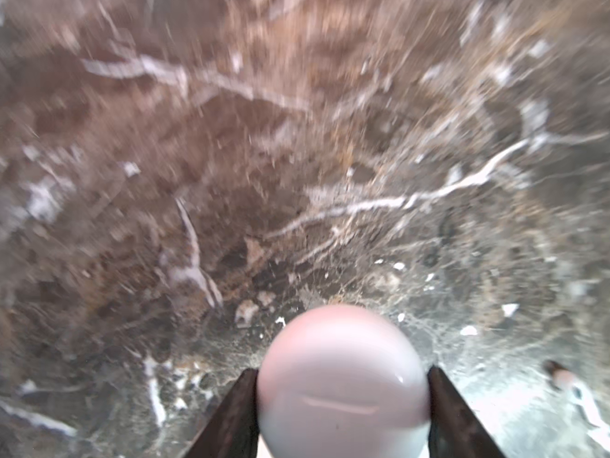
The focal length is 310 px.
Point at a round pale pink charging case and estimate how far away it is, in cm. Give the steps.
Pixel: (342, 379)
Endpoints: (257, 399), (429, 399)
Span in pixels = 429 − 257 = 172 px
Physical span ≈ 4.6 cm
Distance from the camera = focal length × physical span / span in pixels = 310 × 4.6 / 172 = 8.3 cm
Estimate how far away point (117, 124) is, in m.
0.22
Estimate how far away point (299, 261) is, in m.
0.20
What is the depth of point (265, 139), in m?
0.21
